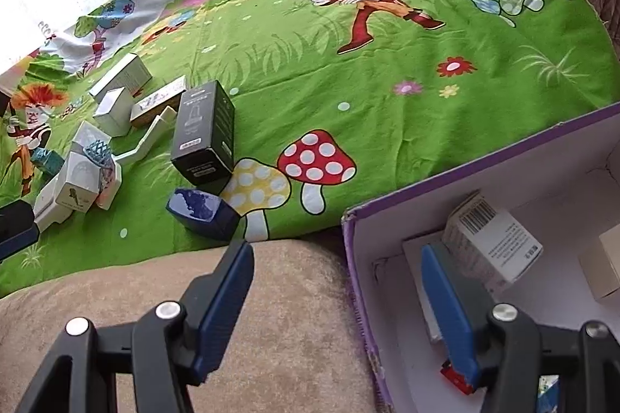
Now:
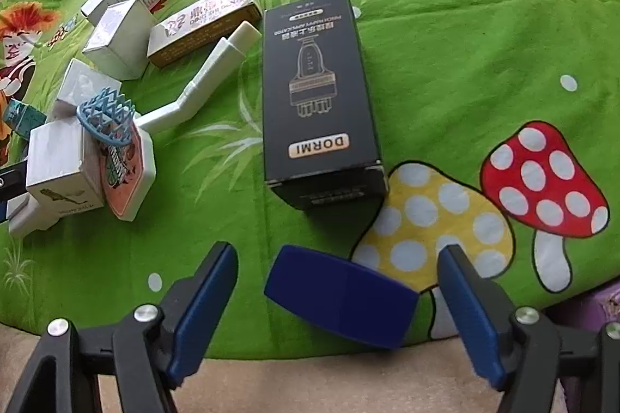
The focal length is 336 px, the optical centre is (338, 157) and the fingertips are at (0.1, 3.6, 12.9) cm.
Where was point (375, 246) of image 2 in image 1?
[224, 197]
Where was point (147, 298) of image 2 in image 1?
[118, 243]
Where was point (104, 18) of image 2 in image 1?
[105, 98]
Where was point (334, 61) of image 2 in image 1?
[203, 111]
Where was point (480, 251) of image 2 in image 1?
[272, 195]
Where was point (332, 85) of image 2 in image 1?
[200, 121]
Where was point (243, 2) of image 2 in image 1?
[180, 90]
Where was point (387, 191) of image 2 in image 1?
[231, 172]
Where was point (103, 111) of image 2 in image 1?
[95, 151]
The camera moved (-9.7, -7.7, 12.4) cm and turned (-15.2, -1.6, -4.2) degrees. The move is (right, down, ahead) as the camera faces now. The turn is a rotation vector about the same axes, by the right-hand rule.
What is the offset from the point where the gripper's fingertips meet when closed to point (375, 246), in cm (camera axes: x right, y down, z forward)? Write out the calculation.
In image 1: (224, 197)
Lens distortion: small
Corrected for the turn = (224, 197) rotated by (15.2, 1.6, 4.2) degrees = (234, 99)
Parallax in y = 99 − 246 = -147 px
Pixels from centre = 99 − 157 = -58 px
Depth = (focal length × move down − pixels from centre × move ahead) ÷ parallax = (336 × (-7.7) − (-58) × 12.4) ÷ (-147) = (-2587.2 − (-719.2)) ÷ (-147) = -1868 ÷ (-147) = 12.7 cm
Right of the camera = (x − centre x) × depth ÷ focal length = (375 − 338) × 12.7 ÷ 336 = 1.4 cm
Down from the camera = (y − centre y) × depth ÷ focal length = (246 − 157) × 12.7 ÷ 336 = 3.4 cm
Offset = (right, down, depth) − fingertips = (1.4, 3.4, 12.7) − (0.1, 3.6, 12.9) = (1.3, -0.2, -0.2) cm
Between the fingers? yes
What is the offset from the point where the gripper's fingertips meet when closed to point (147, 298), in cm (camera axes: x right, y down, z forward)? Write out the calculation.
In image 1: (118, 243)
Lens distortion: large, but it mostly cancels out here
Corrected for the turn = (118, 243) rotated by (15.2, 1.6, 4.2) degrees = (134, 136)
Parallax in y = 136 − 298 = -162 px
Pixels from centre = 136 − 157 = -21 px
Depth = (focal length × move down − pixels from centre × move ahead) ÷ parallax = (336 × (-7.7) − (-21) × 12.4) ÷ (-162) = (-2587.2 − (-260.4)) ÷ (-162) = -2326.8 ÷ (-162) = 14.4 cm
Right of the camera ≈ -10.0 cm
Down from the camera ≈ 7.4 cm
Offset = (right, down, depth) − fingertips = (-10.0, 7.4, 14.4) − (0.1, 3.6, 12.9) = (-10.1, 3.8, 1.5) cm
Between the fingers? no
